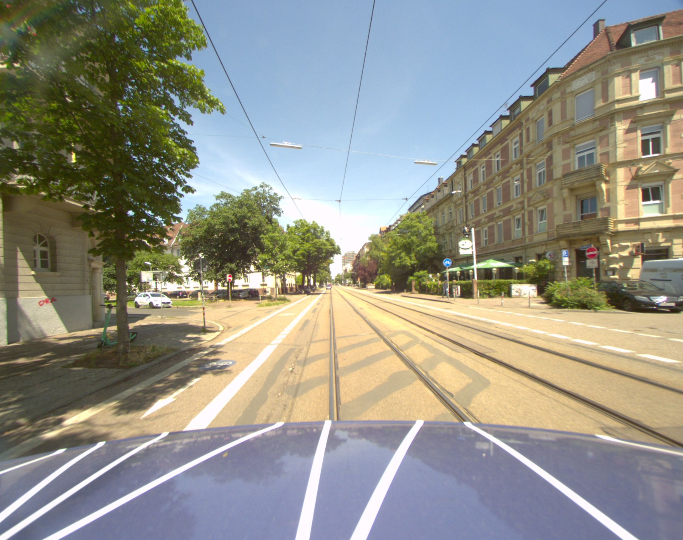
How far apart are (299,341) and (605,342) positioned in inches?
320

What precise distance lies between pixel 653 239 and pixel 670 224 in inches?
46.7

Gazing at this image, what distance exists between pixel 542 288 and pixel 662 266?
6892mm

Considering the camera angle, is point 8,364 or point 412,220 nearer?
point 8,364

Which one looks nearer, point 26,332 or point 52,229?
point 26,332

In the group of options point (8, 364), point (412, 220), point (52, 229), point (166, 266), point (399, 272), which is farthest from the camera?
point (399, 272)

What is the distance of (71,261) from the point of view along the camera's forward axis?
30.5 ft

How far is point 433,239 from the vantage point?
37.2 m

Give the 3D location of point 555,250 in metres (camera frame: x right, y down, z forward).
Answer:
(15.96, -1.40, 21.24)

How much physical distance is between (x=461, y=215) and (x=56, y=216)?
37640 millimetres

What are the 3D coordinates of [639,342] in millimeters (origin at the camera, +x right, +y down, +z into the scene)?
(7771, 1915, 7412)

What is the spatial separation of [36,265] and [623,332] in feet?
61.3

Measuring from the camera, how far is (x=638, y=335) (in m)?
8.35

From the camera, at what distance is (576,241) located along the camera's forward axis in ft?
65.7

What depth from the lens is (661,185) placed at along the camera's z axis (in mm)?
18078

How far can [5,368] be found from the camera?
5.50m

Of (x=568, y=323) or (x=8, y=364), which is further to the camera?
(x=568, y=323)

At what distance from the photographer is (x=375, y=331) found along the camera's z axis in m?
9.36

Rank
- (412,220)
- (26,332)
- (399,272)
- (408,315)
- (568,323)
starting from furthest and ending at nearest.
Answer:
(399,272)
(412,220)
(408,315)
(568,323)
(26,332)

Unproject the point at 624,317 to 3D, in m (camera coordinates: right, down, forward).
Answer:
(12.02, 2.07, 12.07)

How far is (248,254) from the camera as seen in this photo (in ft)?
100

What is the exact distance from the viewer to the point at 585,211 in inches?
917

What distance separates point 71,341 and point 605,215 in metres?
28.8
